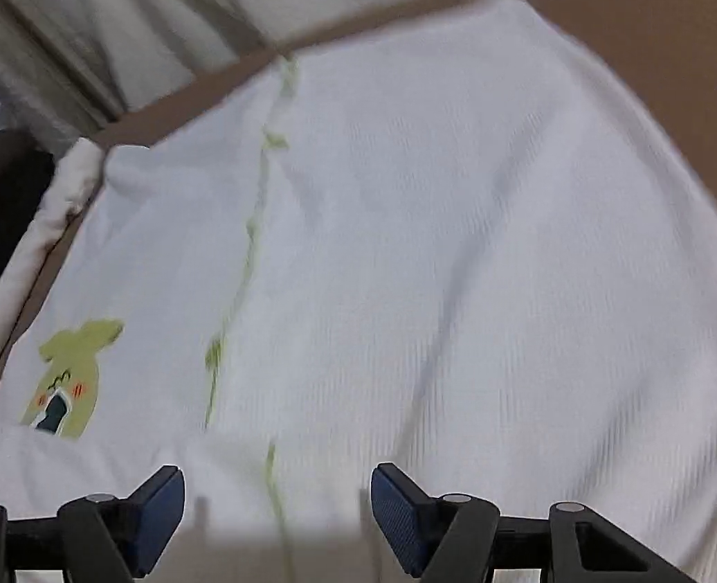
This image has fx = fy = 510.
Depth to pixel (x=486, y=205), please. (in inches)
approximately 10.9 in
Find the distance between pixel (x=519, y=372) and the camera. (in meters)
approximately 0.208 m
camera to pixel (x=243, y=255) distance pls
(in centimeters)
approximately 32.8 cm
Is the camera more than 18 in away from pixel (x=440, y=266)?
no
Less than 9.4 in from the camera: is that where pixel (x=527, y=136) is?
no
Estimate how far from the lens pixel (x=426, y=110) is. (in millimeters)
approximately 365 mm
